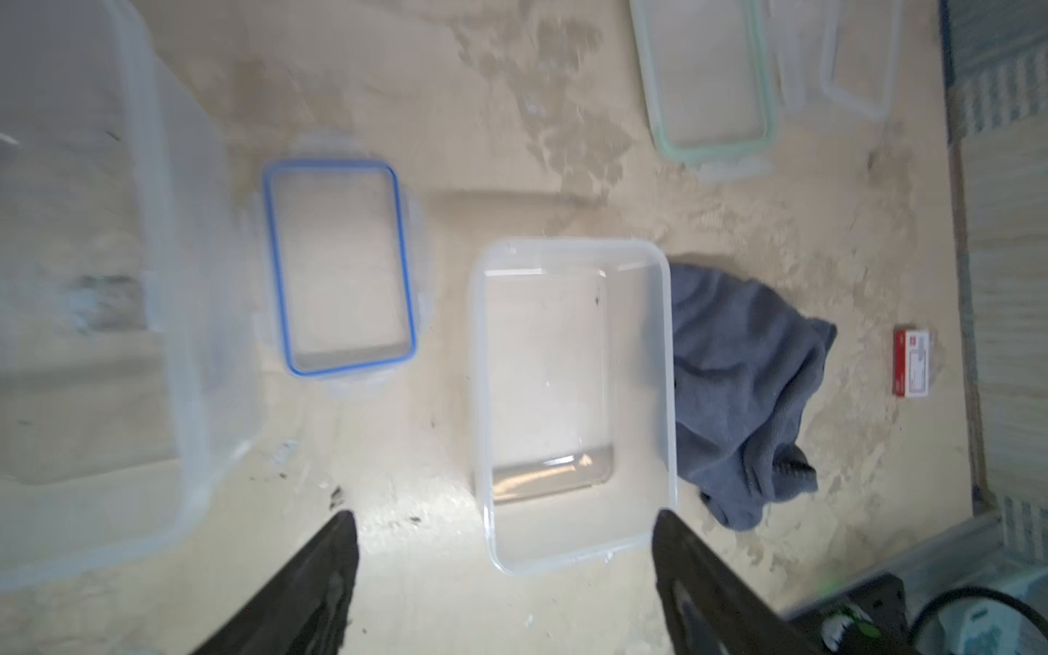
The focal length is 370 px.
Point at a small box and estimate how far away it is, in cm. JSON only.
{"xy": [911, 339], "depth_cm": 39.9}
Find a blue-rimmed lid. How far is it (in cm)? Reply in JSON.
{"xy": [333, 201], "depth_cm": 23.2}
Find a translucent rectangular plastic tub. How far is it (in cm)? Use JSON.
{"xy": [573, 331], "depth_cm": 28.8}
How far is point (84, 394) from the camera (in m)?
0.198
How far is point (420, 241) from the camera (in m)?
0.248
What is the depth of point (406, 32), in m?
0.242
